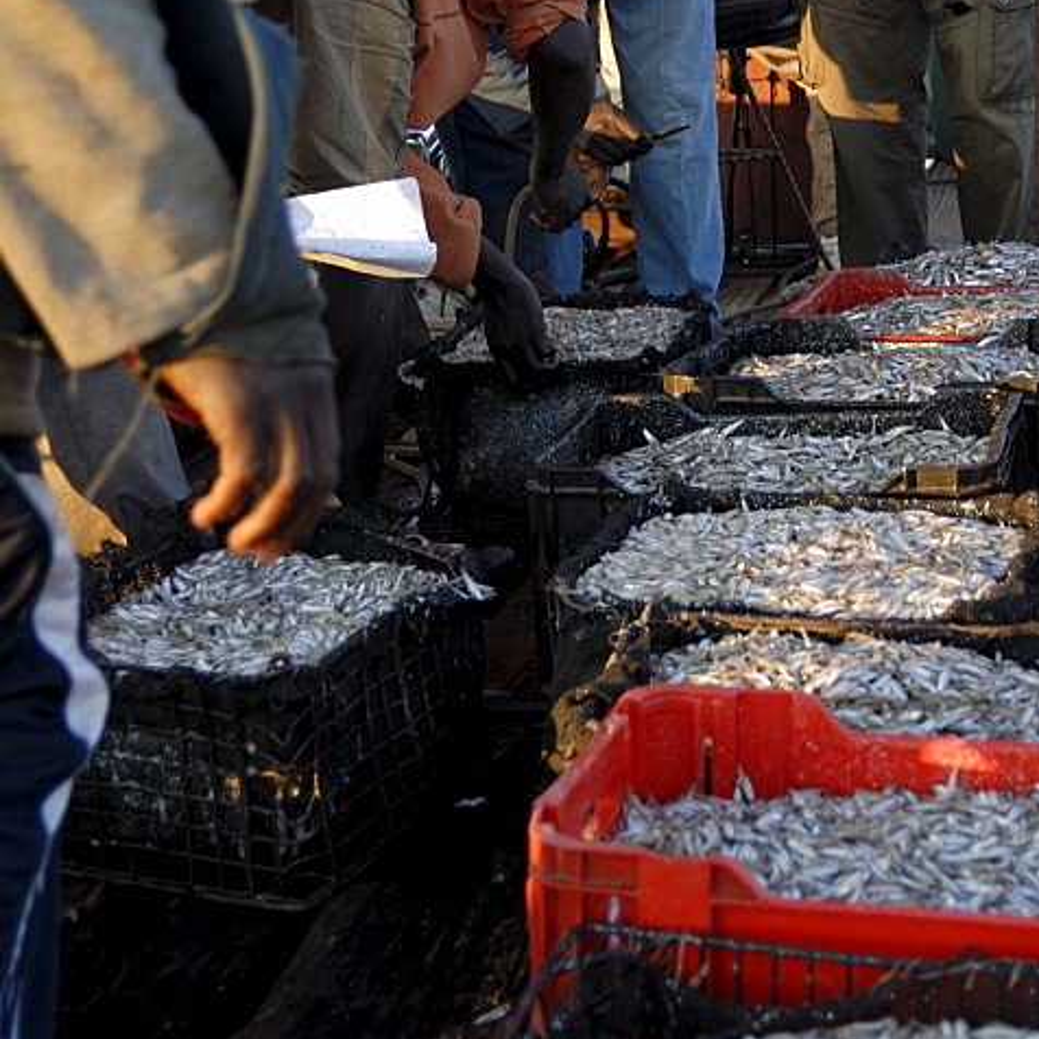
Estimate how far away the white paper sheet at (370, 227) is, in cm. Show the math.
Edge pixels: (290, 227), (426, 227)
Real size: about 24.6 cm
Size in the image = 426 - 290 = 136 px
Focal length: about 2050 px
Depth = focal length * real size / size in the image = 2050 * 24.6 / 136 = 370.8 cm
